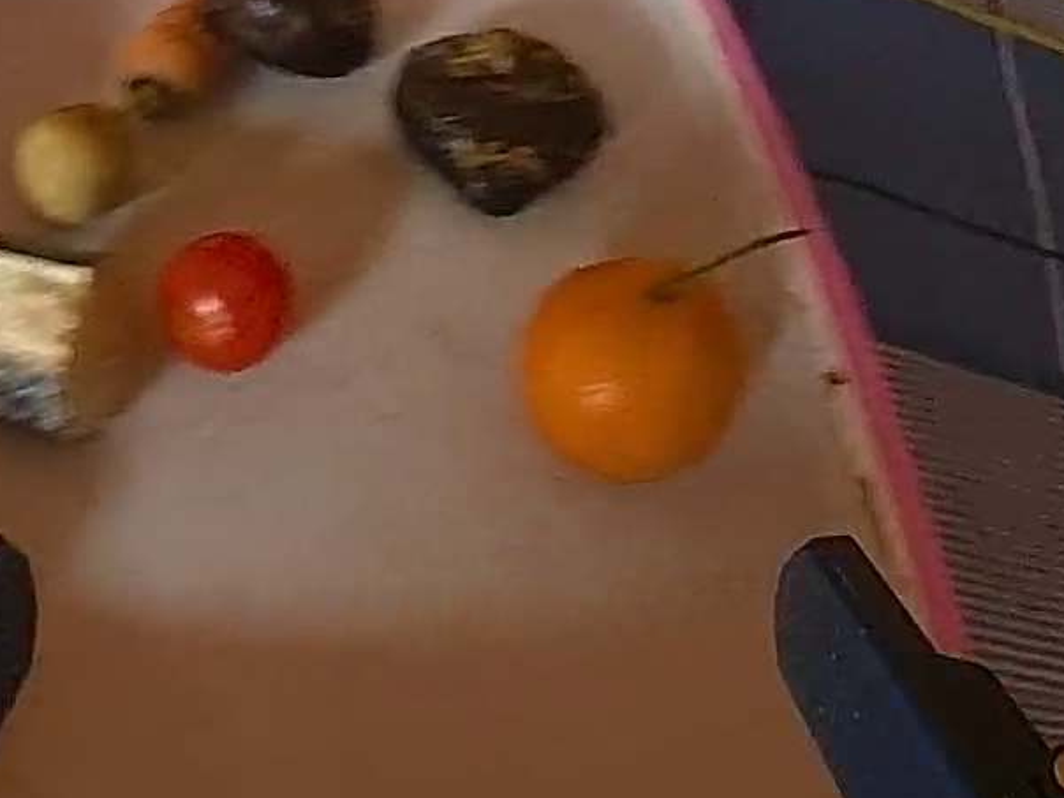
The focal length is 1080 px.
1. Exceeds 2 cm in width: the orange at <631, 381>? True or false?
True.
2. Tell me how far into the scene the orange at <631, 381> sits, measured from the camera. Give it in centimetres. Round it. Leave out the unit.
17
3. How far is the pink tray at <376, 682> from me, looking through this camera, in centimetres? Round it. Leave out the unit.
16
